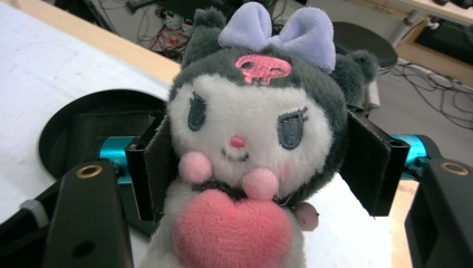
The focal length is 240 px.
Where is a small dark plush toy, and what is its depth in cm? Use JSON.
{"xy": [254, 120], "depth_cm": 7.5}
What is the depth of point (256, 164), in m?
0.076
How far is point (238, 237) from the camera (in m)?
0.062
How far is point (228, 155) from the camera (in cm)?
7.8
